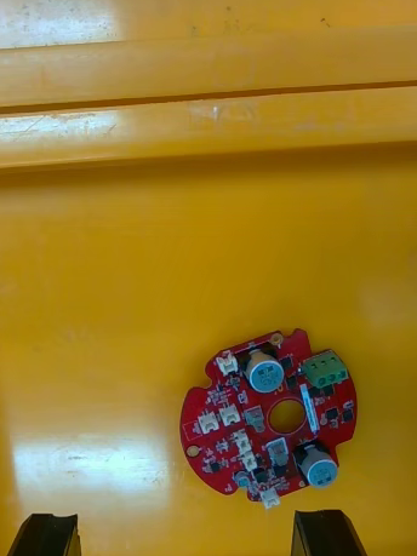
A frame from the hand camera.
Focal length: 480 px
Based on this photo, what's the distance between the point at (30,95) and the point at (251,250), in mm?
114
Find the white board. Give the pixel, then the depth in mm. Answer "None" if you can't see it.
None
